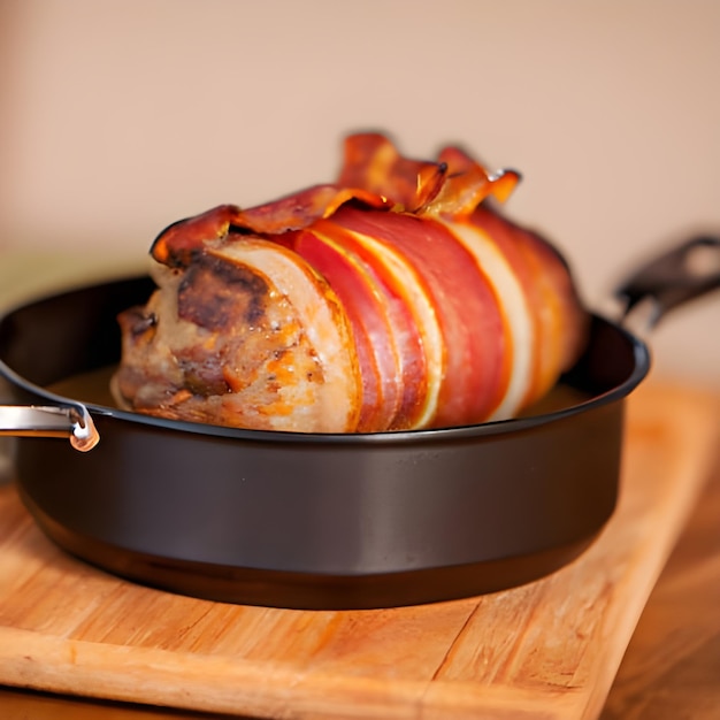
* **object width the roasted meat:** 11.7 centimetres.
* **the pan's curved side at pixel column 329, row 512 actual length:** 22.2 centimetres.
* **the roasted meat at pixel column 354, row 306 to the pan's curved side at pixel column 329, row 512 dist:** 8.5 centimetres.
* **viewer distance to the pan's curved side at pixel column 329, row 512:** 65.9 centimetres.
